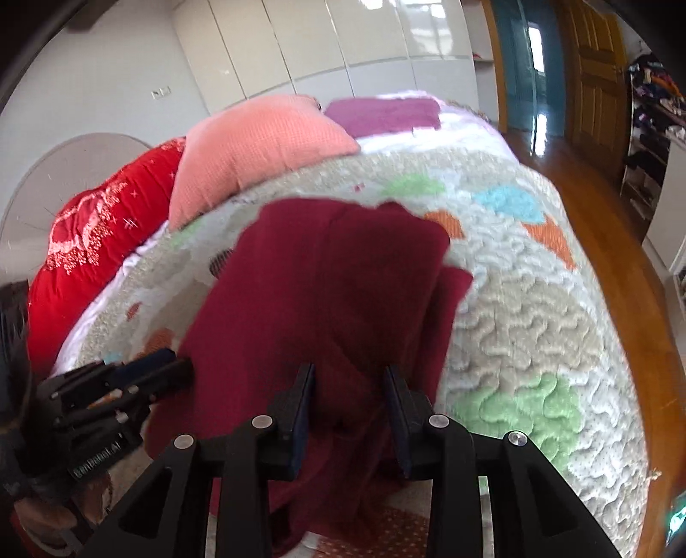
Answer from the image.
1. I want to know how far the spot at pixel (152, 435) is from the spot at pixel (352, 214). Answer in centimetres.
22.0 centimetres
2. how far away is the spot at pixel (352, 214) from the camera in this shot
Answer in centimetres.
18.3 centimetres
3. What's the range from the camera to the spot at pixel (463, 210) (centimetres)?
26.4 centimetres
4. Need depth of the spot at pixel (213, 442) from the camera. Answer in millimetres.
70 millimetres
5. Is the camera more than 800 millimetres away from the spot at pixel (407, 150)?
No
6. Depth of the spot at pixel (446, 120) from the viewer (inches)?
20.2 inches
